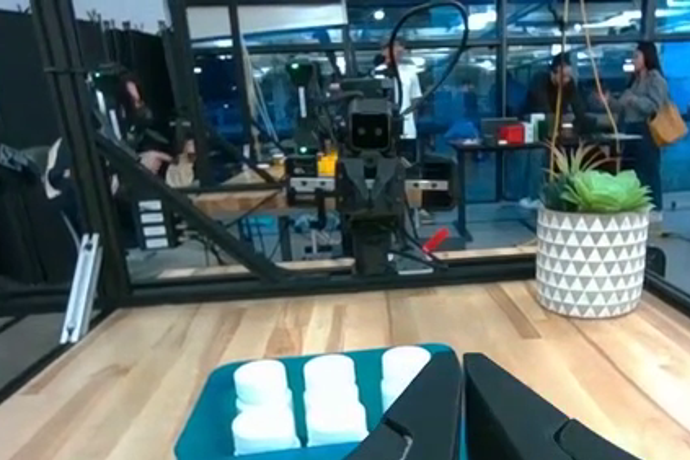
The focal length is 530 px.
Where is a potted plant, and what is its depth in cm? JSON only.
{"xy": [594, 209], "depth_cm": 60.6}
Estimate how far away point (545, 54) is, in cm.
473.8
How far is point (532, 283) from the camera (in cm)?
77.5
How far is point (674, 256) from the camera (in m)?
3.944
